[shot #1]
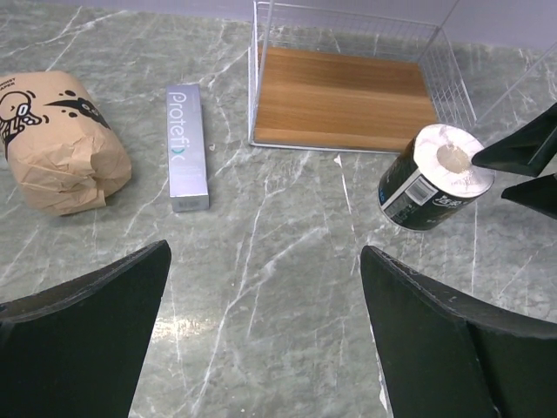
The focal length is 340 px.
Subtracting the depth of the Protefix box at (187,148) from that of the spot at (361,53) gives 7.5 in.
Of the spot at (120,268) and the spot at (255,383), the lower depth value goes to the spot at (120,268).
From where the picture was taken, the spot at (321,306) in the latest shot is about 15.4 in away.
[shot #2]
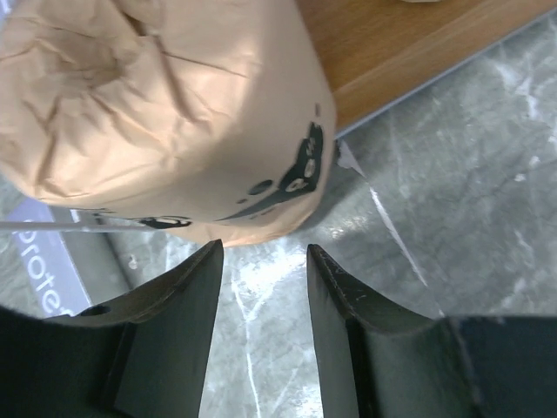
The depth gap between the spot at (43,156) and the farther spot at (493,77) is 3.4 in.
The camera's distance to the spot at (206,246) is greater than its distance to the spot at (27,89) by 1.4 in.
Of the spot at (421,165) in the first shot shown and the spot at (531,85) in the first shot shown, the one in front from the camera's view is the spot at (421,165) in the first shot shown.
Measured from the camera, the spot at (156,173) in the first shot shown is 17.0 in away.
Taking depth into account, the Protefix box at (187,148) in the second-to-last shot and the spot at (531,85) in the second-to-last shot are 25.7 in apart.
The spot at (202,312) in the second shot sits 4.4 in from the camera.
